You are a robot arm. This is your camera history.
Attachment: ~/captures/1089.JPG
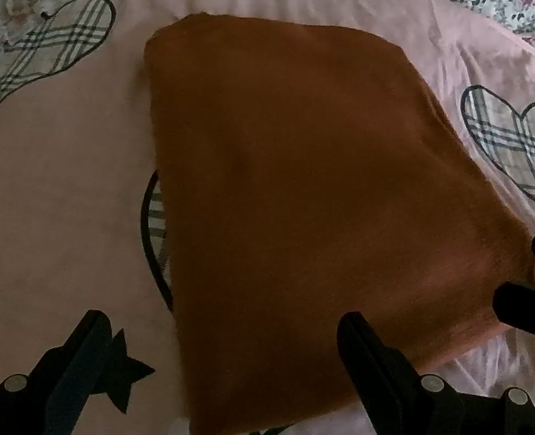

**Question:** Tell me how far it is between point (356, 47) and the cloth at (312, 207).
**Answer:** 16.9 cm

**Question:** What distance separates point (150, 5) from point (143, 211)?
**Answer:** 25.4 cm

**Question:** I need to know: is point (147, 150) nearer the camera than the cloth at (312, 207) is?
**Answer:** no

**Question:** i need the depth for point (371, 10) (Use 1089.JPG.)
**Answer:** 33.5 cm

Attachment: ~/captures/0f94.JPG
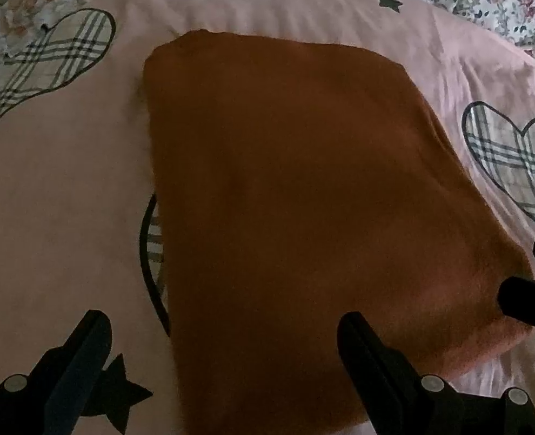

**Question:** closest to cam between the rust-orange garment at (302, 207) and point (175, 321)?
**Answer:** point (175, 321)

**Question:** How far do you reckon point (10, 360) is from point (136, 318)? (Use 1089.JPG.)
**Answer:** 8.9 cm

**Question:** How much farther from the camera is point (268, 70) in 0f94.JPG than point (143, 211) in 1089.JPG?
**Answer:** 3.9 cm

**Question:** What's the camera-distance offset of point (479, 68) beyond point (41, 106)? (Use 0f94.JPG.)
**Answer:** 10.5 cm

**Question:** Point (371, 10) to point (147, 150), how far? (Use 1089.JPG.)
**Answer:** 31.5 cm

